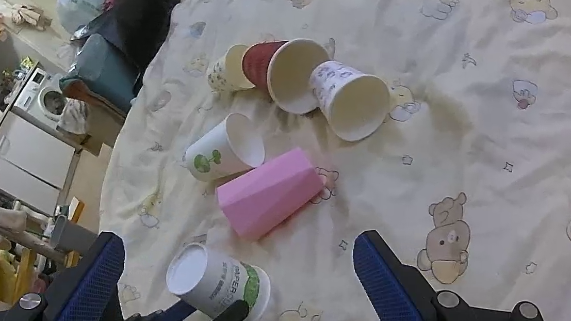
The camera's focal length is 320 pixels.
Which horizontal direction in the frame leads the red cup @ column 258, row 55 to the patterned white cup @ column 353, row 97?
right
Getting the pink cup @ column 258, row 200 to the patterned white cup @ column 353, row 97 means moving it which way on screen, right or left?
right
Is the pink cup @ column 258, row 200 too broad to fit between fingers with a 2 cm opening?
yes
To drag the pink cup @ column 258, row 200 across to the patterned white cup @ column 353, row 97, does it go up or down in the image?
up
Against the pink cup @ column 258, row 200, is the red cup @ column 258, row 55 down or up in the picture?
up
